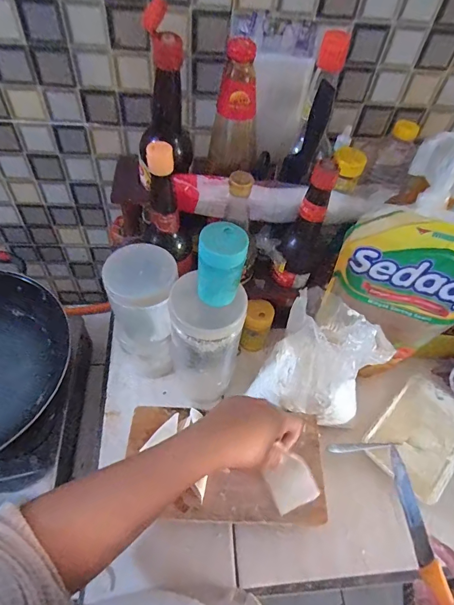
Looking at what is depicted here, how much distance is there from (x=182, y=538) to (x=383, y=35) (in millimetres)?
689

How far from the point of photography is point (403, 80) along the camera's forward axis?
0.530 metres

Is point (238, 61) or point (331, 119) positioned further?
point (331, 119)

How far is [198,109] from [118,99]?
0.370ft

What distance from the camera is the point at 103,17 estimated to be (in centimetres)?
45.5

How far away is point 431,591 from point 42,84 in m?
0.714

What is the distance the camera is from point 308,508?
45.4cm

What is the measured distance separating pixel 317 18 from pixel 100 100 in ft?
0.986

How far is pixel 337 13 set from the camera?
1.518 feet

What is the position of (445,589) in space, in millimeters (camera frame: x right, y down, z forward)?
(192, 252, 333)

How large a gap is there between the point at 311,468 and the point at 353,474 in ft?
0.398

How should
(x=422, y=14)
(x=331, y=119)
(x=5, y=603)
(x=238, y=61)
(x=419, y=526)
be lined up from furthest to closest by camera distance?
(x=331, y=119), (x=422, y=14), (x=238, y=61), (x=419, y=526), (x=5, y=603)

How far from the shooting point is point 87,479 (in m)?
0.365

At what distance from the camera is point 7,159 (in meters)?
0.596

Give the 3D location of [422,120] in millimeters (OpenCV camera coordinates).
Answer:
(296, -277, 577)

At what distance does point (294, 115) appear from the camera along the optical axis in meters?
0.525

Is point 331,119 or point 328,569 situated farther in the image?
point 331,119

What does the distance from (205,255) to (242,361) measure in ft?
1.023

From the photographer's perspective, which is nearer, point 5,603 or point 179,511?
point 5,603

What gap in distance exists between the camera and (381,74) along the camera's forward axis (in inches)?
20.53

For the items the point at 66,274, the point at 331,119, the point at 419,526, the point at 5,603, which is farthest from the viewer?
the point at 66,274

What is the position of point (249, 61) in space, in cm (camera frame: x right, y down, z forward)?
(2.5, -27.4, 43.1)

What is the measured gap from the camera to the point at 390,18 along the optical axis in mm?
471
